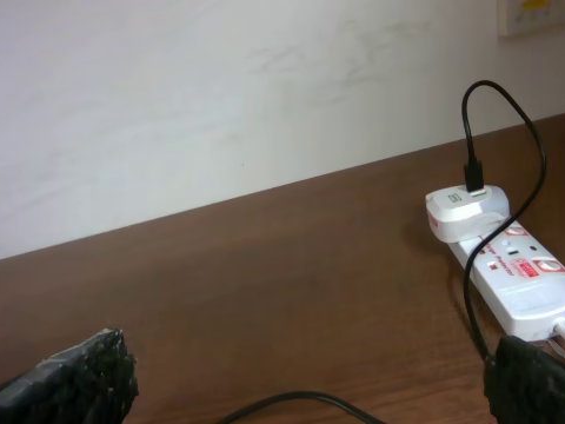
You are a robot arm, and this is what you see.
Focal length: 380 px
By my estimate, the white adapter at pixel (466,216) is 34 centimetres from the camera.
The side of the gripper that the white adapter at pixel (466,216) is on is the right.
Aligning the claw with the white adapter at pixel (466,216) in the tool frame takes 14 centimetres to the right and 8 centimetres down.
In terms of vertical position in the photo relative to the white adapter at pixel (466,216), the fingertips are further down.
